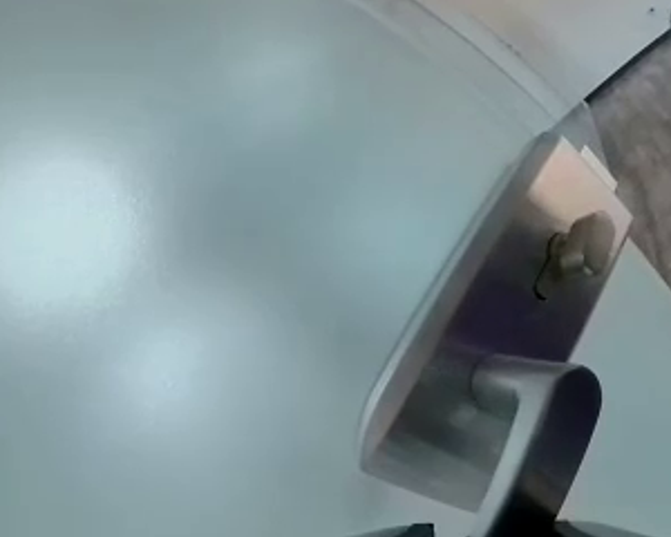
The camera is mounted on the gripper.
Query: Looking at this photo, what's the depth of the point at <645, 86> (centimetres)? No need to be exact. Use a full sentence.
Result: The point at <645, 86> appears at a camera distance of 228 centimetres.
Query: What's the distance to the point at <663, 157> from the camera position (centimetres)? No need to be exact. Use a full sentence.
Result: The depth of the point at <663, 157> is 147 centimetres.
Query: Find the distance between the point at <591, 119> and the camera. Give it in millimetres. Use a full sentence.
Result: The z-distance from the camera to the point at <591, 119> is 2892 millimetres.
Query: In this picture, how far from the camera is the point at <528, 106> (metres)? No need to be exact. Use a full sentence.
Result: The distance from the camera to the point at <528, 106> is 1.79 metres.
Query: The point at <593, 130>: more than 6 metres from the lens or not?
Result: Nope
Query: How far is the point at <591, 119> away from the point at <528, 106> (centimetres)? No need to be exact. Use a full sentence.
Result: Measured point to point, the point at <591, 119> and the point at <528, 106> are 195 centimetres apart.
